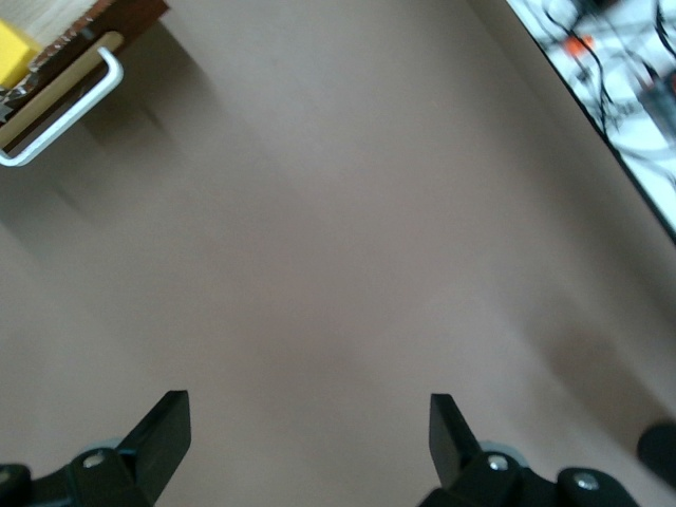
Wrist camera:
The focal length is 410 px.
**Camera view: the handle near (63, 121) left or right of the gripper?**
left

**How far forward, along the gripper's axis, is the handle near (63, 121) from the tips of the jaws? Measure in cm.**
~28.2 cm

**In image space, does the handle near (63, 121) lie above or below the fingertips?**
above

